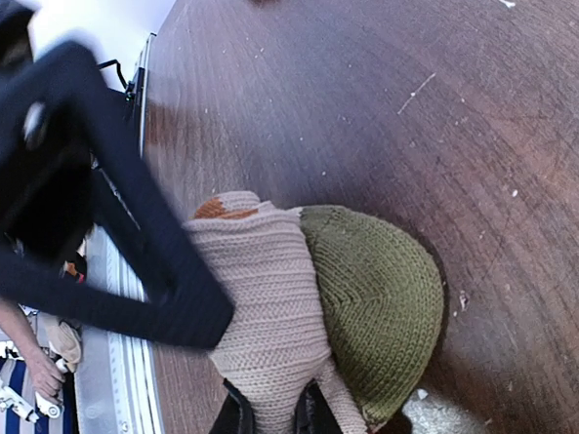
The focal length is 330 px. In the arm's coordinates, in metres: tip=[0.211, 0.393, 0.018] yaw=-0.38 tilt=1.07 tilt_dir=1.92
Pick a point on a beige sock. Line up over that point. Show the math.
Beige sock: pixel (271, 350)
Spot straight below the gripper: (317, 382)
Offset right in the image ≈ 0.017 m (measured in the arm's xy plane; from this camera angle, the point appears left of the landing spot)
Offset up in the image ≈ 0.016 m
Image right, in the arm's axes = (cos(yaw), sin(yaw)) = (cos(-0.38), sin(-0.38)) = (0.929, -0.371)
Image up, in the arm's axes = (-sin(yaw), cos(yaw)) = (0.371, 0.929)
Move = offset right · image right + offset up · image up = 0.017 · (0.929, -0.371) + 0.016 · (0.371, 0.929) = (0.022, 0.009) m
New position = tip + move = (0.211, 0.393) + (0.022, 0.009) = (0.233, 0.402) m
Distance to move = √(0.022² + 0.009²) = 0.024 m
Lined up before moving (within 0.02 m)? 0.024 ≥ 0.02, so no
